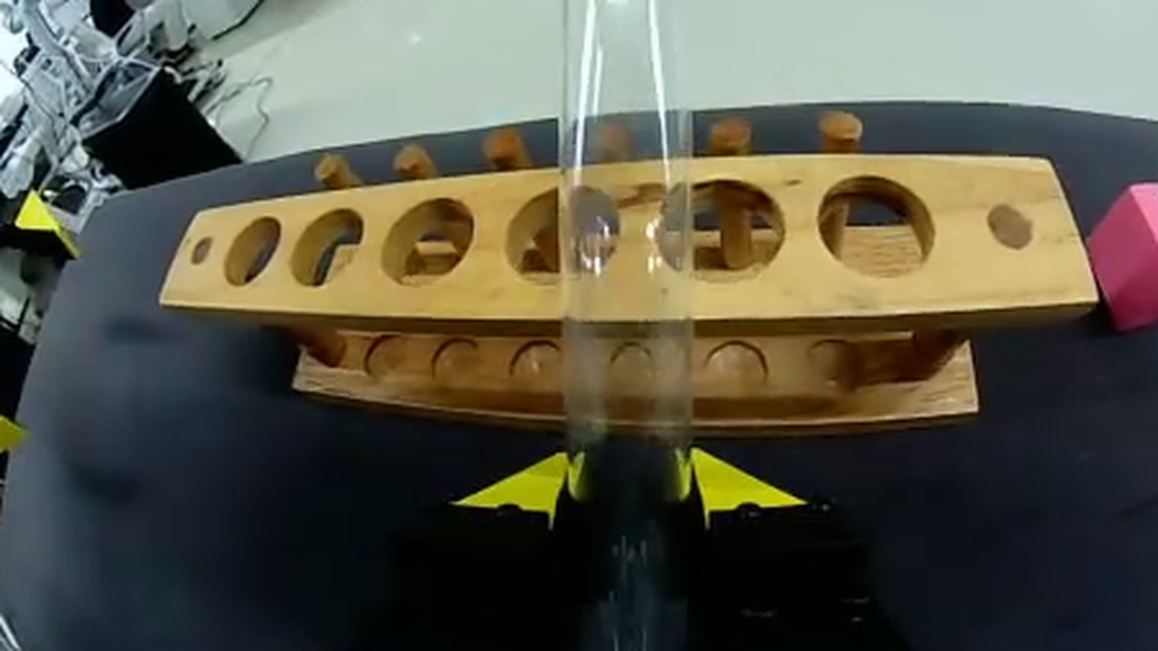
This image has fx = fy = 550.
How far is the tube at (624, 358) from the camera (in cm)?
8.7
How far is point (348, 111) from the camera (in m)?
1.631
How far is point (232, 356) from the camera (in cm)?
19.8
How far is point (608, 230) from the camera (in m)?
0.085
